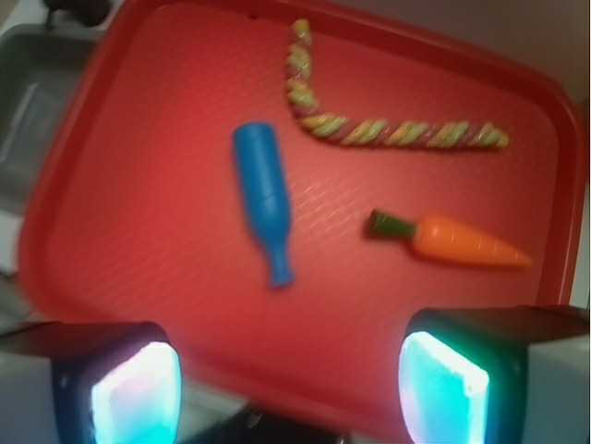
Prompt: Tell me the distance from the viewpoint to point 214,80. [cm] Number only.
Response: 24.6

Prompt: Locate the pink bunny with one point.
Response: no pink bunny visible

Prompt: At what distance from the camera does the blue bottle appear? [cm] Number only.
Response: 19.8

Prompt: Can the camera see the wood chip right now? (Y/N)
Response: N

Prompt: Point to the orange toy carrot, then give the depth in cm.
Response: 463,240, 20.8 cm

Prompt: What's the camera depth reading for point 265,348? [cm] Number only.
Response: 21.7

